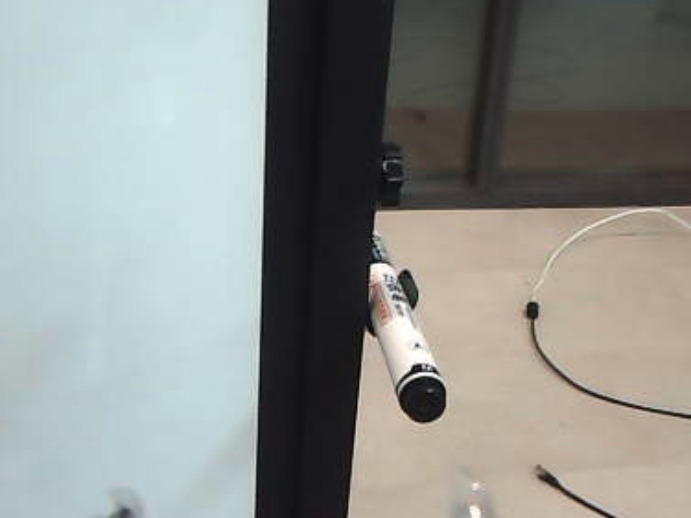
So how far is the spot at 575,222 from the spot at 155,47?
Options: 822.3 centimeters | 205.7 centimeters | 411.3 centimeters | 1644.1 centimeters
205.7 centimeters
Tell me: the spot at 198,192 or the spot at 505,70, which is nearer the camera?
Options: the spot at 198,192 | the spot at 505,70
the spot at 198,192
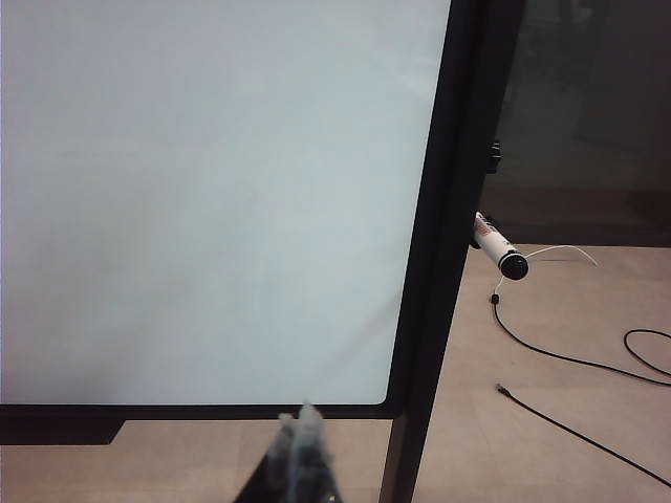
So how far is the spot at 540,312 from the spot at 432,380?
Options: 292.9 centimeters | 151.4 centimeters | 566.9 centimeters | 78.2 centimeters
151.4 centimeters
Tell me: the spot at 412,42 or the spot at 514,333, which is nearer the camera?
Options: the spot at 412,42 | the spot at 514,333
the spot at 412,42
